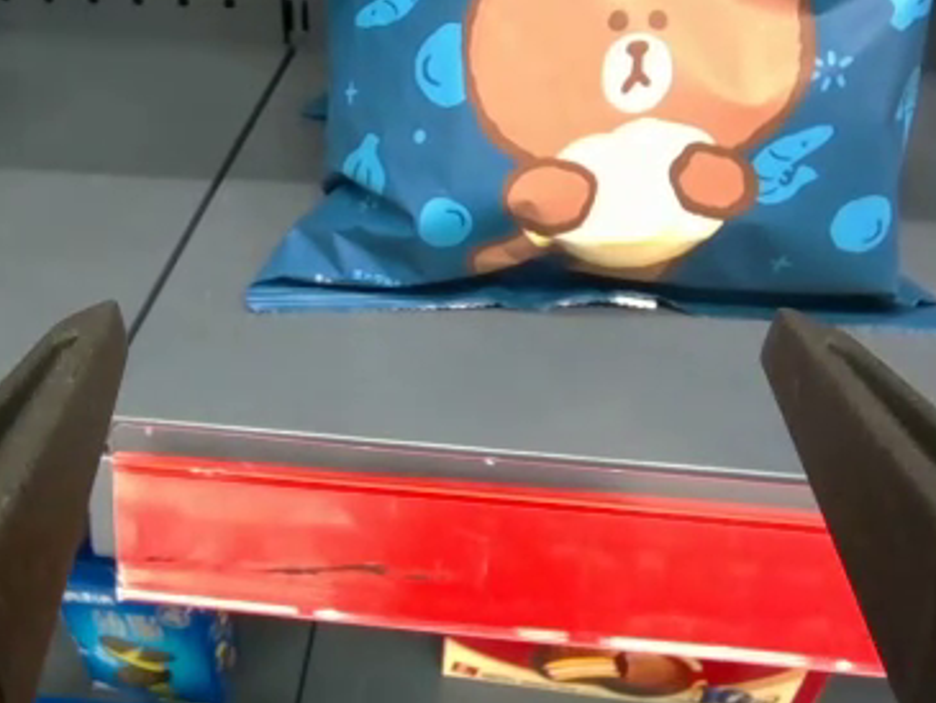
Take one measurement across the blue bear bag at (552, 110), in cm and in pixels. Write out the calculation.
Physical span ≈ 15.4 cm
Edge pixels: (329, 110), (914, 110)
Span in the image = 914 − 329 = 585 px
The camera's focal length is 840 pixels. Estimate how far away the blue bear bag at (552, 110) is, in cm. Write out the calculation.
Distance = focal length × physical span ÷ span in the image = 840 × 15.4 ÷ 585 = 22.1 cm
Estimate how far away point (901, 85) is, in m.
0.21
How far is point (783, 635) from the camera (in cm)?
20.3
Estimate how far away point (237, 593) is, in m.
0.22
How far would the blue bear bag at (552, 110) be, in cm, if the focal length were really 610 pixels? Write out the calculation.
Distance = focal length × physical span ÷ span in the image = 610 × 15.4 ÷ 585 = 16.1 cm
